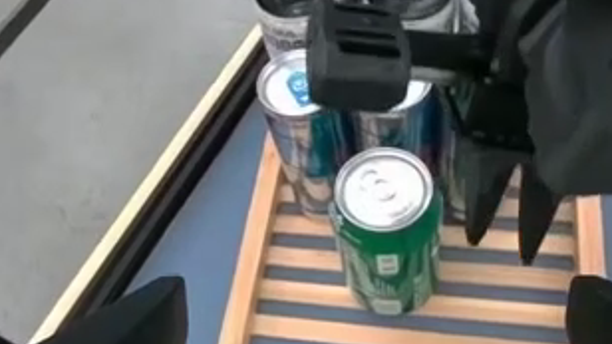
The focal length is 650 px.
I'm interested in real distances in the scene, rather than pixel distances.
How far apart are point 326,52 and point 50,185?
5.177 feet

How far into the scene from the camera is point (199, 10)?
1.905 meters

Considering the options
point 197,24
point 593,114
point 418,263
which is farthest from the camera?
point 197,24

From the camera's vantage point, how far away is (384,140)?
1.290 feet

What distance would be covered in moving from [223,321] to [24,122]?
1.539m

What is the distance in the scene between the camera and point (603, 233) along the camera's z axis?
439 mm

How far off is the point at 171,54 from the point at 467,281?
1519mm

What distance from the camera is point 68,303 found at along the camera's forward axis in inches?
18.95

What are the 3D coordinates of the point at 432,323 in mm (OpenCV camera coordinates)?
(87, 104, 438)

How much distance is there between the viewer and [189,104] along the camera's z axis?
1.715m

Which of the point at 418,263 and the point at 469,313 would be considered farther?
the point at 469,313

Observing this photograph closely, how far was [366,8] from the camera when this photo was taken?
24.5cm

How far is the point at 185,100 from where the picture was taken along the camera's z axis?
1.727 meters

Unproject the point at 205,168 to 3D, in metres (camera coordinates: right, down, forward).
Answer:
(-0.084, -0.003, 0.541)

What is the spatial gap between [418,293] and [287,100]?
15.2 cm

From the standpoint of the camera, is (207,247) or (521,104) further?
(207,247)

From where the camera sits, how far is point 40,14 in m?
2.019

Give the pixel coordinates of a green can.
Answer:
(386, 233)
